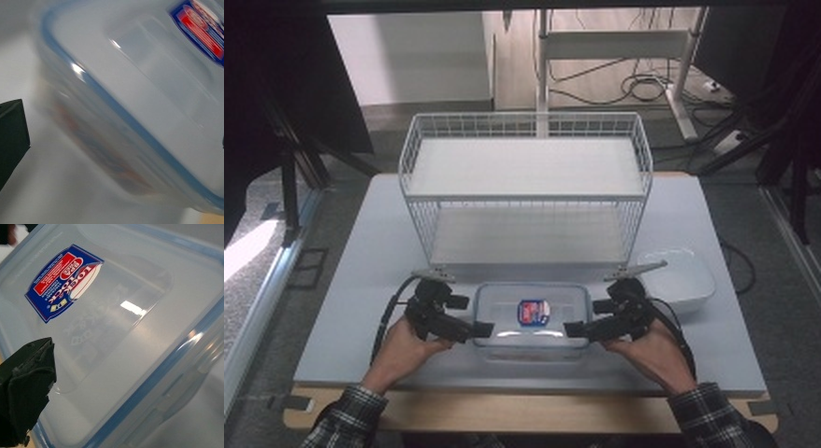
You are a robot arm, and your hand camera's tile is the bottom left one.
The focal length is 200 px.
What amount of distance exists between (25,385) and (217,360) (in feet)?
0.350

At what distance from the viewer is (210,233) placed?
7.21 inches

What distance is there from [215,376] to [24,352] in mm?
107

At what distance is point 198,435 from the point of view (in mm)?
123

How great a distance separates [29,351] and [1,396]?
21mm

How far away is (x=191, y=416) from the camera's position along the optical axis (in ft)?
0.425

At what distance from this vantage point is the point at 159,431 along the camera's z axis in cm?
12.4

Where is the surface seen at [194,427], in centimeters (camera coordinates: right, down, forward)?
(5.3, 5.9, 12.6)

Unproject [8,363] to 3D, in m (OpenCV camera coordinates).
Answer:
(-0.035, 0.009, 0.071)

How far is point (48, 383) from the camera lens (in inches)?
3.22

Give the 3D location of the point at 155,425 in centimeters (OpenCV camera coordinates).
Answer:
(2.7, 5.5, 12.4)

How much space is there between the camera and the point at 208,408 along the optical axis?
12.6cm

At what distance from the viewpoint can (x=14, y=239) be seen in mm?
242

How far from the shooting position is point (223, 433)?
0.117 metres

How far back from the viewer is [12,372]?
0.066 meters
